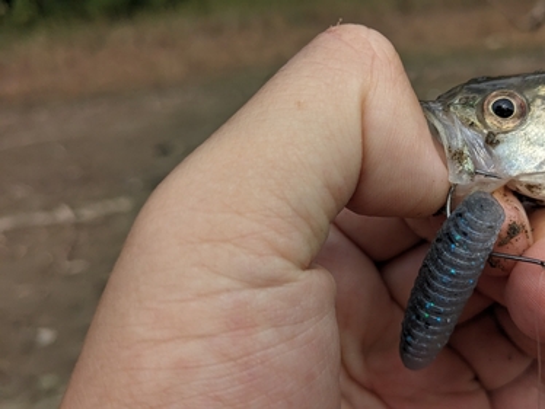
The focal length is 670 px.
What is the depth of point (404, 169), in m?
0.131
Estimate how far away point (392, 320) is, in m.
0.170
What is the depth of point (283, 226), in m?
0.117
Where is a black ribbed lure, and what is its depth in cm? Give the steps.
Position in the image: (449, 277)
Edges: (408, 367), (487, 194)
Apparent size = √((487 - 408)² + (367 - 194)²) = 190 px
Physical size ≈ 3.6 cm
Distance from the camera = focal length × physical size / apparent size = 670 × 3.6 / 190 = 12.7 cm
